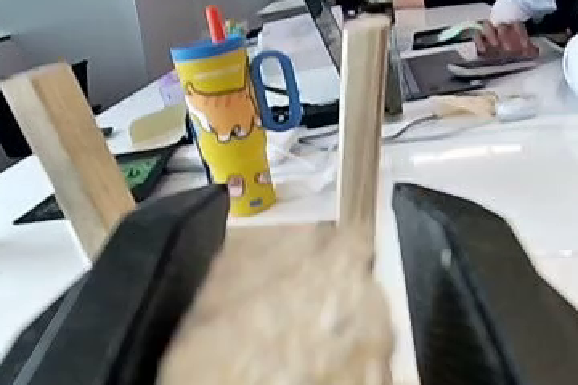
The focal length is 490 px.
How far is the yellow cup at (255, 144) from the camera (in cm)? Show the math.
Real size ≈ 20.5 cm
Endpoints: (226, 41), (272, 205)
Size in pixels = √((272 − 226)² + (205 − 41)²) = 170 px
Depth = focal length × real size ÷ size in pixels = 490 × 20.5 ÷ 170 = 59.1 cm
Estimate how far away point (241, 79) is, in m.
0.546
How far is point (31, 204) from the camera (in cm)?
81.9
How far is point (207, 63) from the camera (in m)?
0.526
